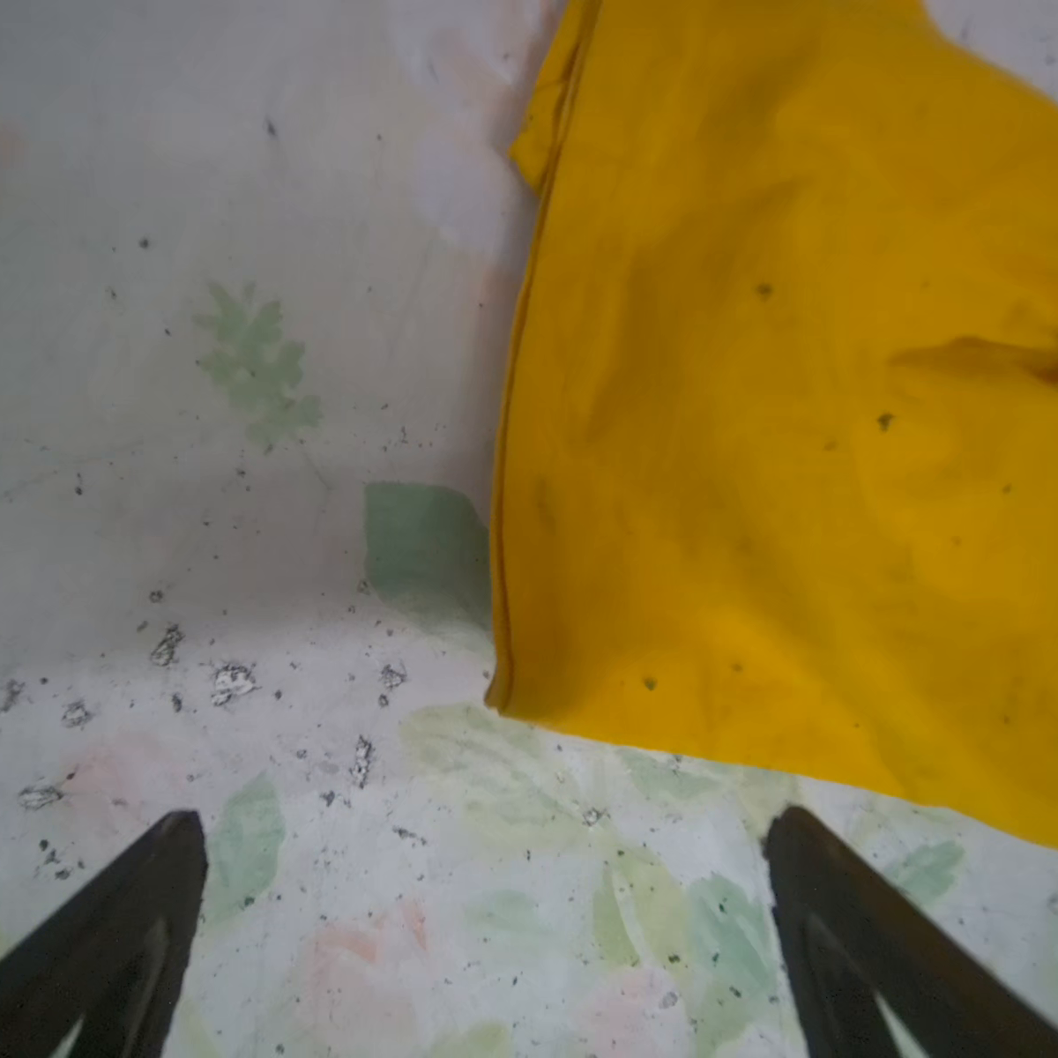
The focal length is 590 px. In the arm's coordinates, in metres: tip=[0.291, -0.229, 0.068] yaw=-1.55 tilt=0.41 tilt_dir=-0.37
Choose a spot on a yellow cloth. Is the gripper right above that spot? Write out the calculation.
Yellow cloth: at (925, 494)
Spot straight below the gripper: (447, 706)
Error right in the picture ≈ 0.119 m
Error up in the picture ≈ 0.050 m
Picture right, in the arm's axes = (cos(yaw), sin(yaw)) = (cos(-1.55), sin(-1.55)) = (0.021, -1.000)
Picture up, in the arm's axes = (-sin(yaw), cos(yaw)) = (1.000, 0.021)
Move = error right × picture right + error up × picture up = 0.119 × (0.021, -1.000) + 0.050 × (1.000, 0.021) = (0.052, -0.118) m
Target = tip + move = (0.291, -0.229) + (0.052, -0.118) = (0.343, -0.347) m
Length of the move = √(0.052² + (-0.118)²) = 0.129 m
Lined up (within 0.02 m)? 0.129 ≥ 0.02, so no
